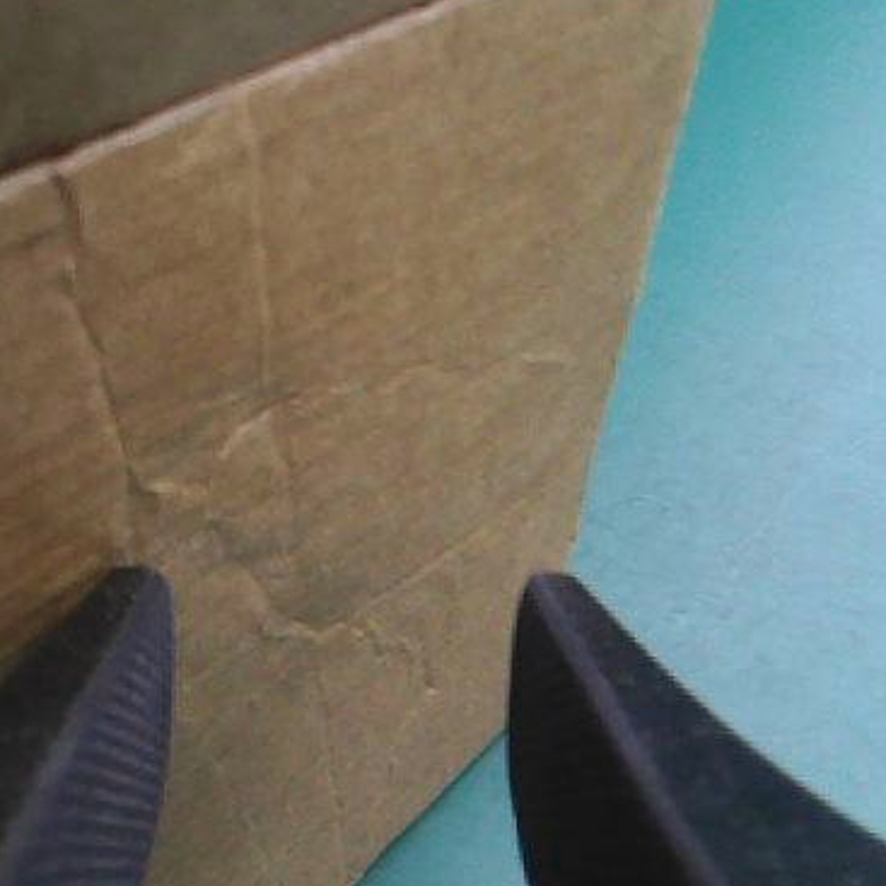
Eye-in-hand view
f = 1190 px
Prompt: side-to-side offset of the box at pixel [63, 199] from fingertips
A) right 2.1 cm
B) left 2.1 cm
Response: B)

Prompt: Self-check: in my camera frame, up or down to aim at the box?
A) up
B) down
Response: A)

